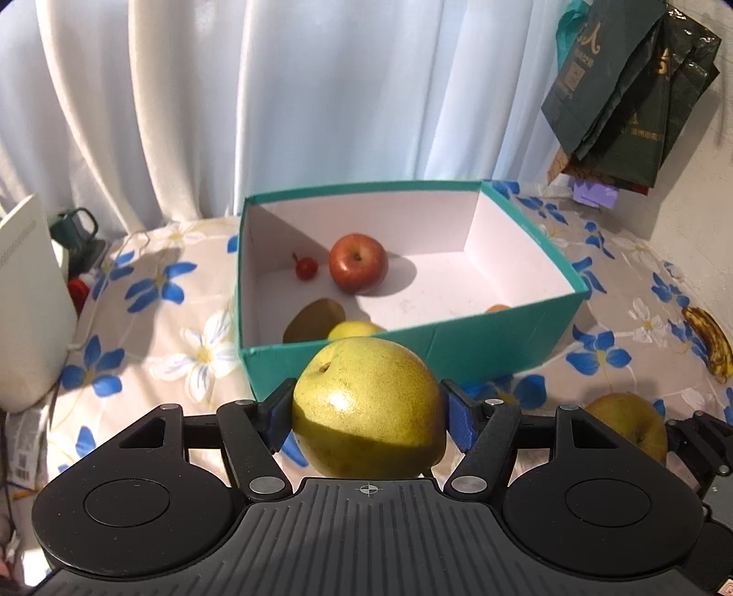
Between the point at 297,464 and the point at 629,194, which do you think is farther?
the point at 629,194

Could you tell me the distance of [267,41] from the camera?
0.330 meters

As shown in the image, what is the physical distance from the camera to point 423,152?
578 millimetres

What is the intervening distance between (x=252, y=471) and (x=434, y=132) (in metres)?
0.612

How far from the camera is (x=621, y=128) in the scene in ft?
1.171

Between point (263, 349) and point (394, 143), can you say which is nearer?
point (263, 349)

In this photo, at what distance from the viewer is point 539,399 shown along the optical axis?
300 millimetres

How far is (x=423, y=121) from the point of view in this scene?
0.528 meters

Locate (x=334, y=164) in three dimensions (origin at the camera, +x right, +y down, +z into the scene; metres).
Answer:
(-0.053, -0.225, 0.527)

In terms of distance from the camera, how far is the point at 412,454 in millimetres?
105

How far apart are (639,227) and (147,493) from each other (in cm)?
83.4

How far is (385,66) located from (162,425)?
53.4cm

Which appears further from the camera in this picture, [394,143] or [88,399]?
[394,143]

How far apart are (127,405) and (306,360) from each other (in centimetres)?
21.3

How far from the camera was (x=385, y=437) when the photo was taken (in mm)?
103

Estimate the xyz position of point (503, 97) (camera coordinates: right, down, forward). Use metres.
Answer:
(0.247, -0.371, 0.505)

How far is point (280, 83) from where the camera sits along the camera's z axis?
38.5cm
